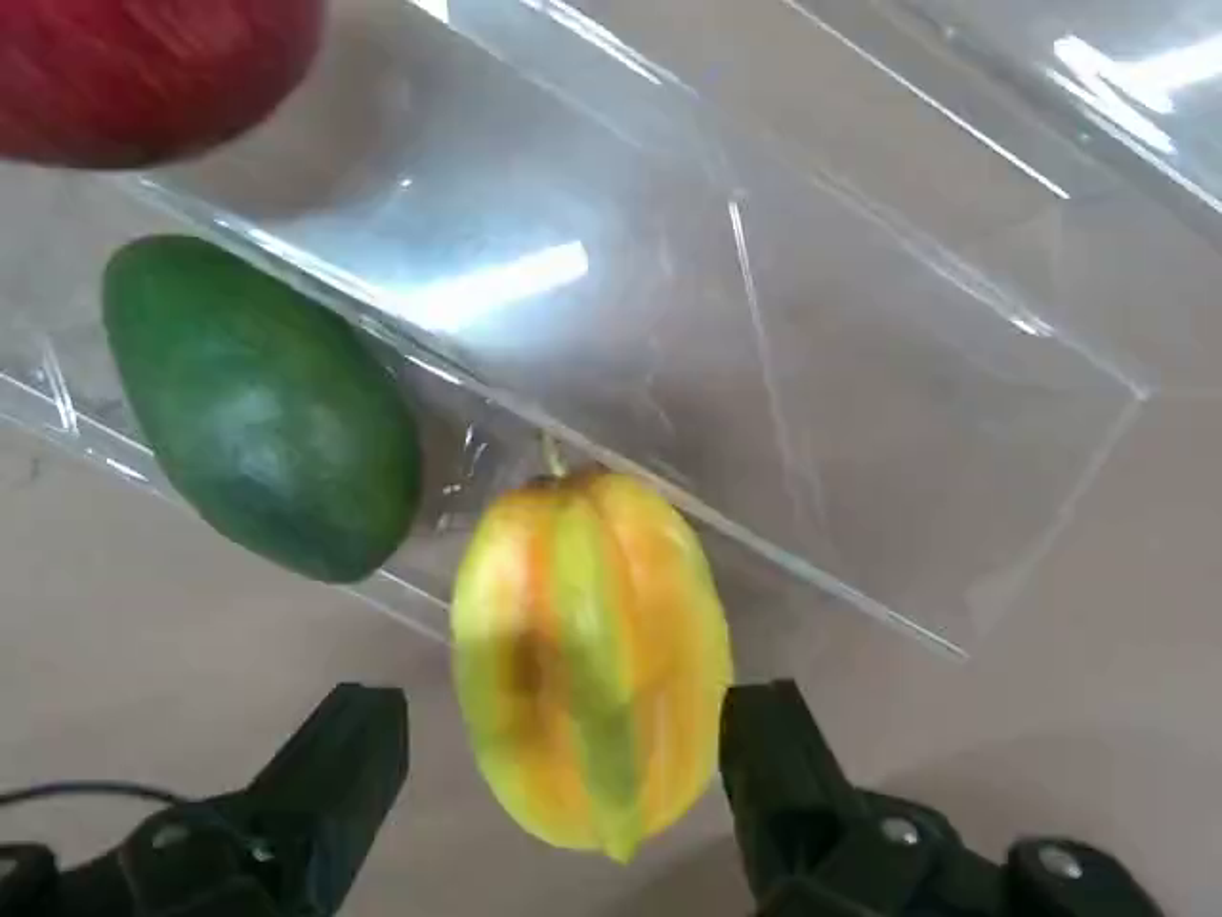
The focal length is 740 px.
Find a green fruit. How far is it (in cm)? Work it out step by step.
Location: (273, 421)
Opposite edges: (112, 257), (398, 544)
Apparent size = √((398 - 112)² + (544 - 257)²) = 405 px
Real size ≈ 9.6 cm
Depth = focal length · real size / apparent size = 740 · 9.6 / 405 = 17.5 cm
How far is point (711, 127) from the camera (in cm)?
24.1
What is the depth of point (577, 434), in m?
0.25
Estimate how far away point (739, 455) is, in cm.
26.0
